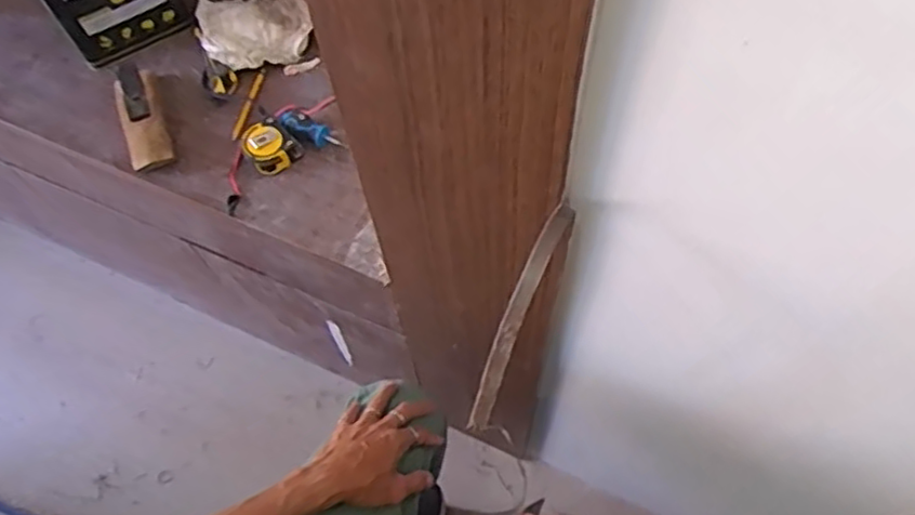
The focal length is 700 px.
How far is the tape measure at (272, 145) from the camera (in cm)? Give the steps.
Opposite edges: (252, 124), (288, 168)
Real span ≈ 7.6 cm
Span in pixels = √((288 − 252)² + (168 − 124)²) = 57 px
Distance from the camera = focal length × real span / span in pixels = 700 × 7.6 / 57 = 93.3 cm
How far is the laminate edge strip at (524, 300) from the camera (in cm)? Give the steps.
Opposite edges: (565, 201), (471, 431)
Real span ≈ 18.1 cm
Span in pixels = √((565 − 471)² + (431 − 201)²) = 248 px
Distance from the camera = focal length × real span / span in pixels = 700 × 18.1 / 248 = 51.1 cm
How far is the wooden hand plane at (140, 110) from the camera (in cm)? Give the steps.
Opposite edges: (127, 63), (156, 167)
Real span ≈ 14.7 cm
Span in pixels = √((156 − 127)² + (167 − 63)²) = 108 px
Distance from the camera = focal length × real span / span in pixels = 700 × 14.7 / 108 = 95.3 cm
